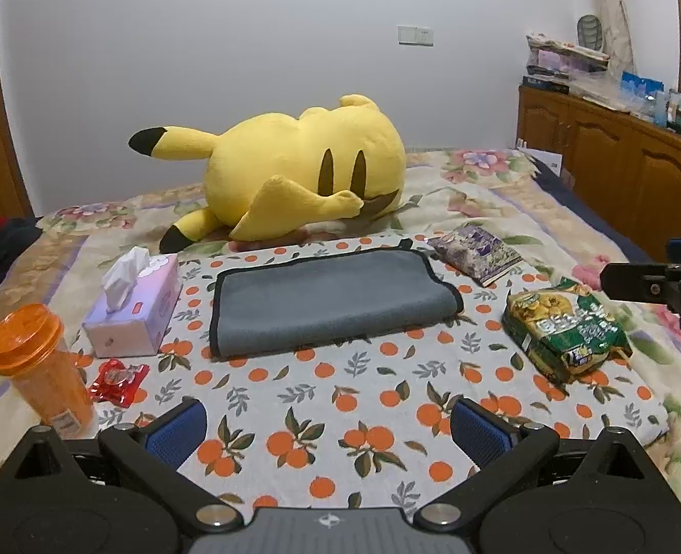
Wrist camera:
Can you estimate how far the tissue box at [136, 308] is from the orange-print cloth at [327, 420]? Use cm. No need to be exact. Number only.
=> 26
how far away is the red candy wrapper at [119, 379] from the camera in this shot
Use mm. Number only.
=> 359
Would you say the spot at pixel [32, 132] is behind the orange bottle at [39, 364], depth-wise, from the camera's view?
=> Yes
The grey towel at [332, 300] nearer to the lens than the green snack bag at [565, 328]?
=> No
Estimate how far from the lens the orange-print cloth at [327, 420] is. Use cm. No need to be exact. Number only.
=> 34
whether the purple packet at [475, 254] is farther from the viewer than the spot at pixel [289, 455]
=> Yes
